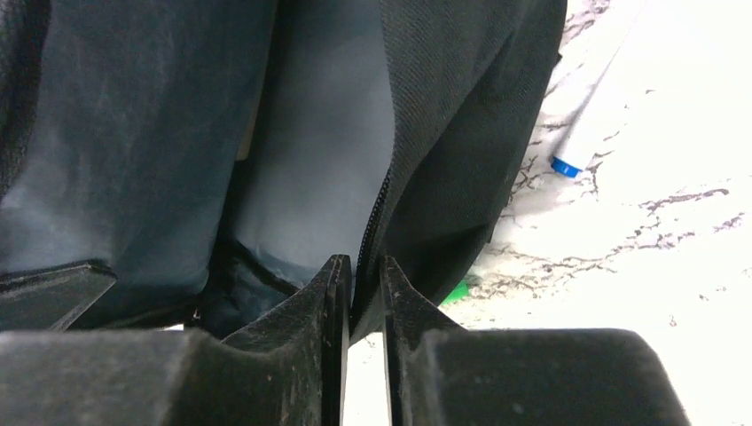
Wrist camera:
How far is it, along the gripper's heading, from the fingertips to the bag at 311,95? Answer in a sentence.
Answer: That'd be 132 mm.
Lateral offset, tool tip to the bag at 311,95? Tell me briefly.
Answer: Maybe 36 mm left.
